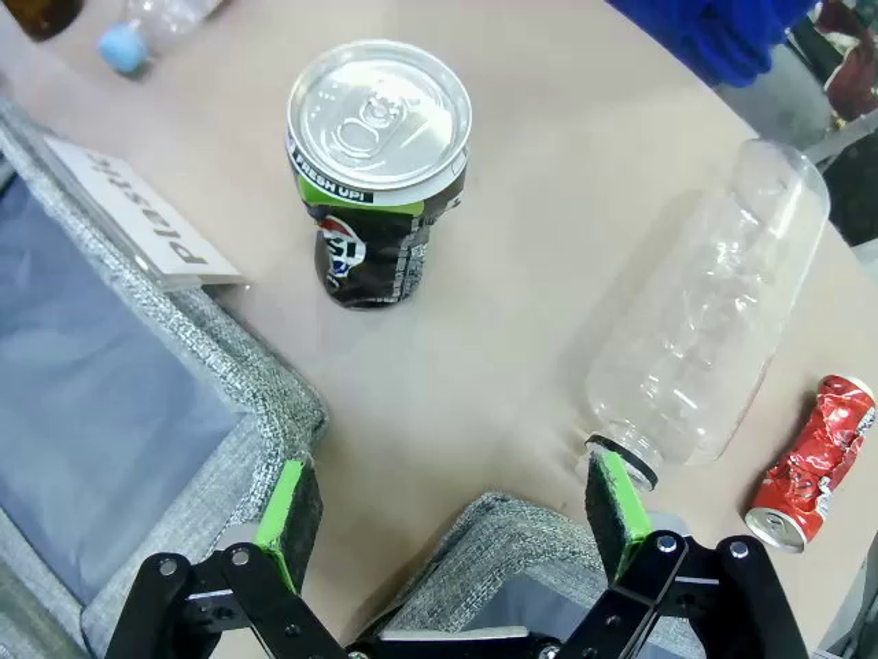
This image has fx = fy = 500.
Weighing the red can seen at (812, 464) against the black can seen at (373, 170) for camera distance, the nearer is the black can.
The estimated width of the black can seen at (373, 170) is 51 millimeters.
